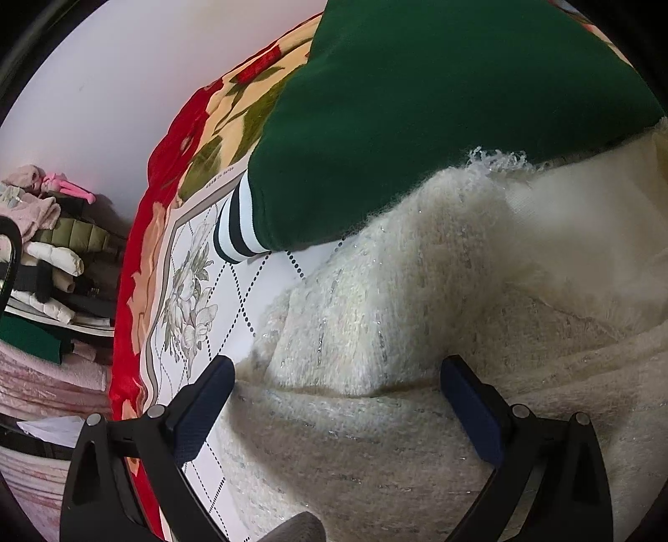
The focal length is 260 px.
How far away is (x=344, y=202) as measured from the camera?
0.430ft

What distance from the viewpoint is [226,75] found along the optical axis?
49.9 cm

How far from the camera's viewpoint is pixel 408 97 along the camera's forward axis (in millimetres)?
97

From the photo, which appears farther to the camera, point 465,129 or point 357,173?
point 357,173

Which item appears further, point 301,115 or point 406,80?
point 301,115

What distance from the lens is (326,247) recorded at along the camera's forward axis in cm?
16.1

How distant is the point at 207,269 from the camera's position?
0.230m

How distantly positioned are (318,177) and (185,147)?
55.2cm

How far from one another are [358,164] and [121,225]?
1698 millimetres

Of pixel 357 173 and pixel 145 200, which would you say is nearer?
pixel 357 173

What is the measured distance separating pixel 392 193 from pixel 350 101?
0.061 metres

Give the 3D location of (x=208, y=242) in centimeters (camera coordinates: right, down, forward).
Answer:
(-13.6, -4.1, 24.5)

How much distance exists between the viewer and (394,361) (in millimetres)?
98

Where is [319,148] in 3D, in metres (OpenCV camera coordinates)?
(-0.009, -0.073, 0.126)

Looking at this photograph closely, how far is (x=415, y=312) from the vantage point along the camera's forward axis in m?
0.095

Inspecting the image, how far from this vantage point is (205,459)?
16.6cm

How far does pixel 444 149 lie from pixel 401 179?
1.01 inches

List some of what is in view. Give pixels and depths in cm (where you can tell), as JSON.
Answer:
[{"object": "dark green sweater", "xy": [439, 117], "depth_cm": 9.0}, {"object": "striped cuff", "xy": [236, 234], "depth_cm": 16.3}, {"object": "cream fuzzy garment", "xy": [418, 334]}, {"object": "red floral blanket", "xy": [167, 167], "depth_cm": 47.7}]
